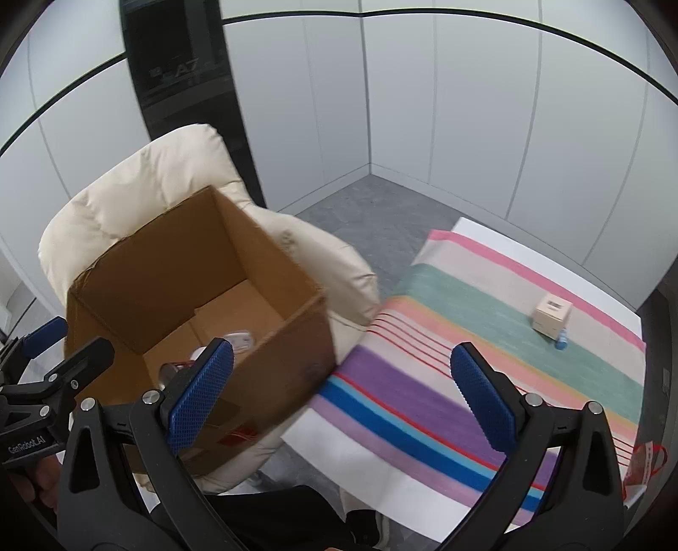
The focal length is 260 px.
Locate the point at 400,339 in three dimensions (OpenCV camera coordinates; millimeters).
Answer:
(85, 102, 352)

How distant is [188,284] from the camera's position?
15.89 inches

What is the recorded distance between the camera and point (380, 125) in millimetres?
1317

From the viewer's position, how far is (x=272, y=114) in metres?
0.95

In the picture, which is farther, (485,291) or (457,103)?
(457,103)

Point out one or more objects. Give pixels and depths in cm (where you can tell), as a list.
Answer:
- cream padded chair [165,178]: 44.7 cm
- white table [382,475]: 22.9 cm
- open cardboard box [263,339]
- striped cloth [487,339]: 33.2 cm
- small beige box [552,316]: 28.4 cm

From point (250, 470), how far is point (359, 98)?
5.117 feet

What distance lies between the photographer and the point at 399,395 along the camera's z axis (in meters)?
0.30

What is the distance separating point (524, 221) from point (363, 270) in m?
1.06

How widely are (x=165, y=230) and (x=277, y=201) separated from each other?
95.1 centimetres

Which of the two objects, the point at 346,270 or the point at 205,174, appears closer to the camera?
the point at 346,270

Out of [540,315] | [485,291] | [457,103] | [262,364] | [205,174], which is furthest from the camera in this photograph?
[457,103]

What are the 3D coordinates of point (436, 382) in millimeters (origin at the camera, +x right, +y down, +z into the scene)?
(126, 152, 301)

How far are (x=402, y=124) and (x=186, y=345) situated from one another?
4.432ft

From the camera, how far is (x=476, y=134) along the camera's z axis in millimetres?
945

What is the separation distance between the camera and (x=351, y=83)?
112.5cm

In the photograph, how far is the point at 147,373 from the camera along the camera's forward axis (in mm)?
354

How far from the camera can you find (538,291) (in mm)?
373
